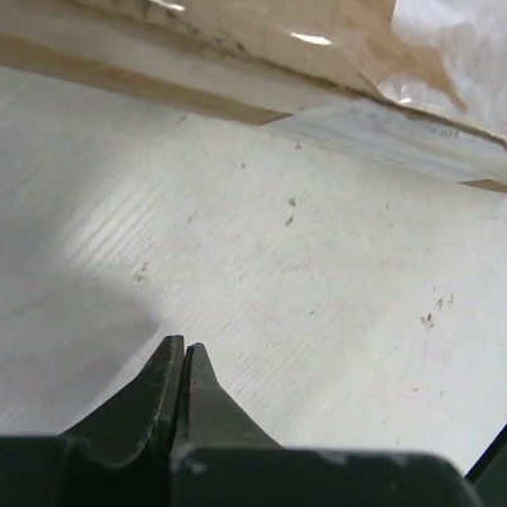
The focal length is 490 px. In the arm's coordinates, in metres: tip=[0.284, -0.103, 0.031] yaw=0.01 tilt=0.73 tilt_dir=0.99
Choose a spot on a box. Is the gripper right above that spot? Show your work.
Box: pixel (471, 88)
Where the gripper would land: (160, 331)
Offset right in the picture ~ 0.041 m
Offset up in the picture ~ 0.072 m
Picture right, in the arm's axes = (cos(yaw), sin(yaw)) = (cos(0.01), sin(0.01)) = (1.000, 0.010)
Picture up, in the arm's axes = (-sin(yaw), cos(yaw)) = (-0.010, 1.000)
Move = offset right * picture right + offset up * picture up = 0.041 * (1.000, 0.010) + 0.072 * (-0.010, 1.000) = (0.040, 0.072) m
New position = tip + move = (0.284, -0.103) + (0.040, 0.072) = (0.324, -0.031) m
Length of the move = sqrt(0.040**2 + 0.072**2) = 0.082 m
Lined up (within 0.02 m)? 0.082 >= 0.02, so no
